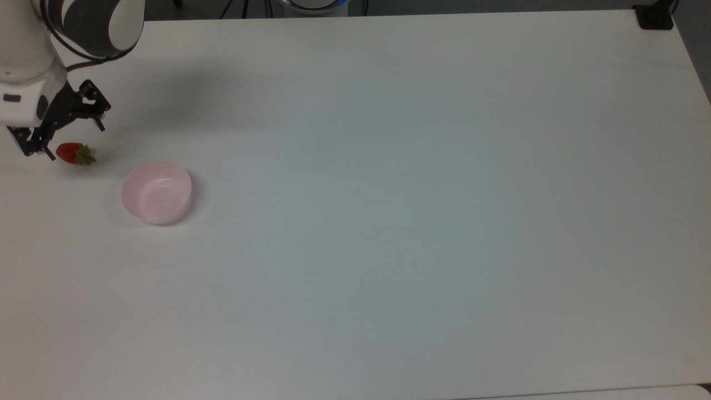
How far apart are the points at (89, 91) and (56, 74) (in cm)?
11.1
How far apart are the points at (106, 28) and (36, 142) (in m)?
0.300
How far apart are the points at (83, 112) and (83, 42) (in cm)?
21.0
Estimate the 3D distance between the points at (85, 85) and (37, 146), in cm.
12.5
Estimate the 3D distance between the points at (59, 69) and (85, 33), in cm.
11.3
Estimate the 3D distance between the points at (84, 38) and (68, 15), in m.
0.032
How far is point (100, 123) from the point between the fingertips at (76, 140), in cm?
5.3
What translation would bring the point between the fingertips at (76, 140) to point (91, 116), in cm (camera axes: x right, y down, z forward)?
4.4, -3.6, -3.2
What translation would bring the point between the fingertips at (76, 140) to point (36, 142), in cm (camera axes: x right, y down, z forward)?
-2.7, 1.1, -6.4
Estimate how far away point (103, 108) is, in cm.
83.6
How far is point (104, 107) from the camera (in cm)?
83.6
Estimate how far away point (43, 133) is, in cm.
79.2
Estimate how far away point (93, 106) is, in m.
0.839
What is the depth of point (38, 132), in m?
0.789
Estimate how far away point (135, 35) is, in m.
0.655
